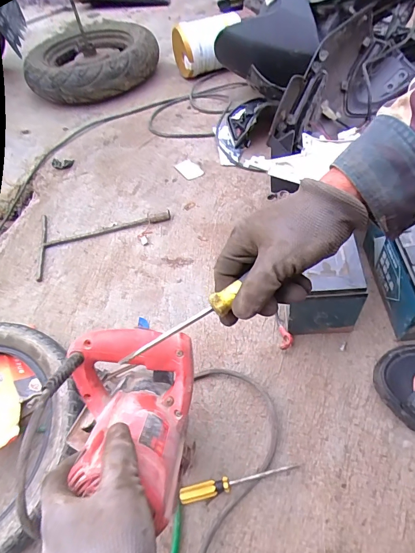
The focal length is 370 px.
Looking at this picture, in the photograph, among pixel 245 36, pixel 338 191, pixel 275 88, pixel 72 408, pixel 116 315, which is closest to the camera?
pixel 338 191

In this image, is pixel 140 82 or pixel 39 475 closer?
pixel 39 475

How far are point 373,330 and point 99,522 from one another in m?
0.464

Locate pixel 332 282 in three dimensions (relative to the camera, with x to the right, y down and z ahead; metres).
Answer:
(0.160, 0.008, 0.471)

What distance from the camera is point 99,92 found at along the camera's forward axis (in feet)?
3.096

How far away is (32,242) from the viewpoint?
2.553 ft

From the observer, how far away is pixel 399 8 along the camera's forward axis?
70.5 cm

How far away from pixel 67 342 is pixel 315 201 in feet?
1.674

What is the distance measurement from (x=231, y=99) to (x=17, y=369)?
796 mm

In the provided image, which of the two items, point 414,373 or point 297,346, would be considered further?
point 297,346

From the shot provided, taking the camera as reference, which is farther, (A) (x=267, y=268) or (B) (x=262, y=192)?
(B) (x=262, y=192)

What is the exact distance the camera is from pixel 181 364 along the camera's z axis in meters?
0.400

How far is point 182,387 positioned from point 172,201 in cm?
46.8

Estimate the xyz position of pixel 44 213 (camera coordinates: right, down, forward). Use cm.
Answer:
(-36.4, -14.1, 81.7)

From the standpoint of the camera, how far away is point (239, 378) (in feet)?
1.802

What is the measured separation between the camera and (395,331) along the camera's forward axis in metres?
0.555

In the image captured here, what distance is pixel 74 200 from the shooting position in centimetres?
82.5

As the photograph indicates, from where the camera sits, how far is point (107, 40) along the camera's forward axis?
110.8cm

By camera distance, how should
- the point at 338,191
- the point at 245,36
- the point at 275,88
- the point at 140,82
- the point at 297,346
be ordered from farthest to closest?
the point at 140,82, the point at 245,36, the point at 275,88, the point at 297,346, the point at 338,191

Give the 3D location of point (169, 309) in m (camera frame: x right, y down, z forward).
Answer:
(-0.067, 0.057, 0.644)

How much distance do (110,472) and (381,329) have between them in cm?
45.2

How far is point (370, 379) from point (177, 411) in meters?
0.289

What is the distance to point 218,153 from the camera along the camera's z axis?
82.6 cm
